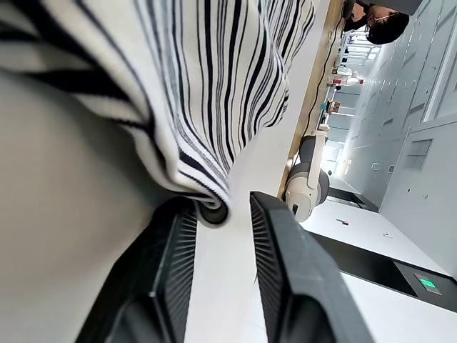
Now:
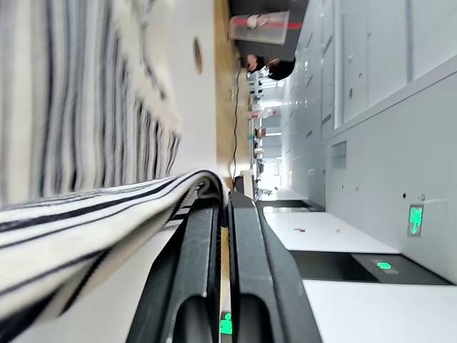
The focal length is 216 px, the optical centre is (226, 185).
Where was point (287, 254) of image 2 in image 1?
on the gripper
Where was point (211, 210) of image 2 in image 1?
on the gripper
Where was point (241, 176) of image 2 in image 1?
[313, 137]
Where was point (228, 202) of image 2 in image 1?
on the gripper
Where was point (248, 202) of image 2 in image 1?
on the gripper
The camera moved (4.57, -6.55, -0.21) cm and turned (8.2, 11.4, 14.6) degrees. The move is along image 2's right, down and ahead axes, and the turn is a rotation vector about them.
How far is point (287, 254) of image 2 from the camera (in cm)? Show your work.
Same point in image 1: it moves with the camera, so can't triangulate
Estimated depth ≈ 6.1 cm
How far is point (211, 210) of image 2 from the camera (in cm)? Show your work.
Same point in image 1: it moves with the camera, so can't triangulate
Estimated depth ≈ 7.9 cm
